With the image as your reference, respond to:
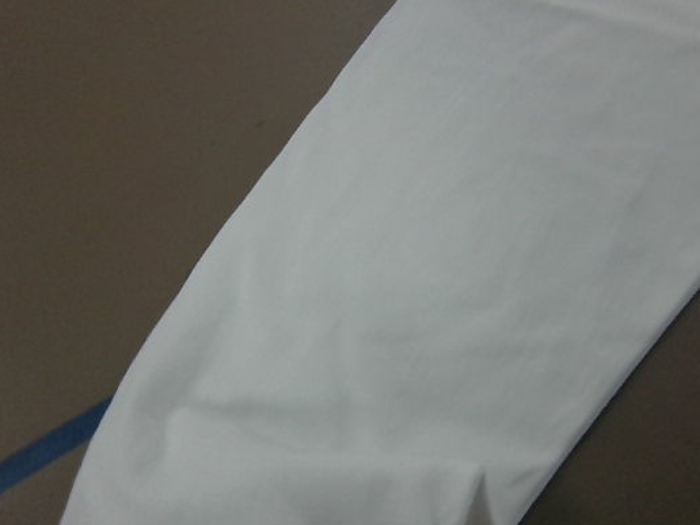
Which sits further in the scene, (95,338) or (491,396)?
(95,338)

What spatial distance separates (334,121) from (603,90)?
0.367 feet

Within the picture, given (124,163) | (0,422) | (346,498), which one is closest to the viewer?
(346,498)

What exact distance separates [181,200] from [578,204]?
15.4cm

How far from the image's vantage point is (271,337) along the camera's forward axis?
22.1 cm

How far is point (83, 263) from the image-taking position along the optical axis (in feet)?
0.801

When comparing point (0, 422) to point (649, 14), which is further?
point (649, 14)

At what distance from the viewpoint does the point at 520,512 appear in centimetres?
18.6

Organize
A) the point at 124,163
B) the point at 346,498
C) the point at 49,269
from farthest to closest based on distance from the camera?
the point at 124,163 > the point at 49,269 > the point at 346,498

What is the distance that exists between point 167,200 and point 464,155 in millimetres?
119

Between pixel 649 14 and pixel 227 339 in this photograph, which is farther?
pixel 649 14

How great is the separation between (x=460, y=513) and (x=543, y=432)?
4.0cm

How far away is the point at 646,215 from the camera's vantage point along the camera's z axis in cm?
22.8

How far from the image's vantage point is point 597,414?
197 millimetres

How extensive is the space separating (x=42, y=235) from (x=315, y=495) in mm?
150

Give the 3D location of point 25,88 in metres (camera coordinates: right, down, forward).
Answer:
(-0.147, -0.079, 0.291)

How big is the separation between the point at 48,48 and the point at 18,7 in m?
0.038

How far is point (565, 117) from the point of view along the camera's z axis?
0.827 feet

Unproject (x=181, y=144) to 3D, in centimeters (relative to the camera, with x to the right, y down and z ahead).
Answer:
(-7.0, -4.9, 26.7)

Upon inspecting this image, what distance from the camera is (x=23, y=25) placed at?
31.1 centimetres

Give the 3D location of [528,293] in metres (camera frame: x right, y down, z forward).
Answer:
(0.062, 0.011, 0.218)

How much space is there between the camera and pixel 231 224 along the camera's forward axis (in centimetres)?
24.5

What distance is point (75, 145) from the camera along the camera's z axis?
27.2 cm
